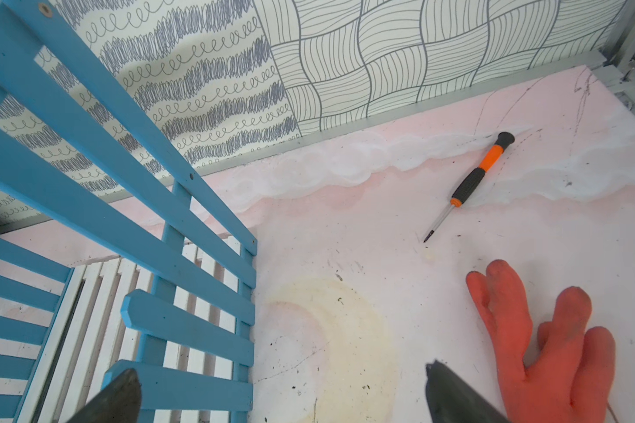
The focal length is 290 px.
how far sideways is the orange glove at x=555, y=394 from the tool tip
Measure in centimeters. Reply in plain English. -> Taken left-right from the claw, the orange glove is located 18.2 centimetres to the right.
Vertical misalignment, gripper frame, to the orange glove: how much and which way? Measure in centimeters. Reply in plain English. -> Looking through the wrist camera, the vertical separation between the gripper's forward line and the orange glove is 9.7 centimetres down.
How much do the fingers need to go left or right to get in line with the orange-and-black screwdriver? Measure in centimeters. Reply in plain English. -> Measured sideways from the fingers, the position of the orange-and-black screwdriver is 19.4 centimetres to the right.
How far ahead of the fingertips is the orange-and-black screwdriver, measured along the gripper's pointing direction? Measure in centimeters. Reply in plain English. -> Projected onto the approach axis, the distance from the fingertips to the orange-and-black screwdriver comes to 22.2 centimetres.
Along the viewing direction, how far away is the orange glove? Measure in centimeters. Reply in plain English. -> From the viewpoint of this photo, the orange glove is 19.4 centimetres away.
